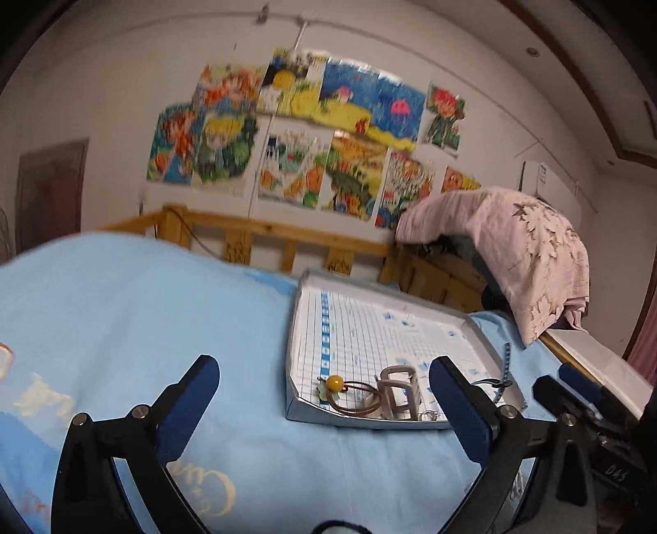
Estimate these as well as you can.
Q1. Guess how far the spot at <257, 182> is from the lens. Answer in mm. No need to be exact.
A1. 987 mm

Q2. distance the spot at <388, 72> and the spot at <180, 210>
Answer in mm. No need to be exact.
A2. 1149 mm

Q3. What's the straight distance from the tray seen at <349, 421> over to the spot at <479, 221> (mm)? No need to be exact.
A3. 633 mm

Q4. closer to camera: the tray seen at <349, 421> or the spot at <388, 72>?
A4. the tray seen at <349, 421>

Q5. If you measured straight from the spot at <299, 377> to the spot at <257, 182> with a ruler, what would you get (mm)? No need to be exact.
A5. 942 mm

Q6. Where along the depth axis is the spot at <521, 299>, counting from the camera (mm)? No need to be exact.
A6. 434 mm

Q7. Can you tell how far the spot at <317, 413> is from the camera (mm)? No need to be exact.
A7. 200 mm

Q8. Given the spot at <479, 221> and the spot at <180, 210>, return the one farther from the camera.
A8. the spot at <180, 210>

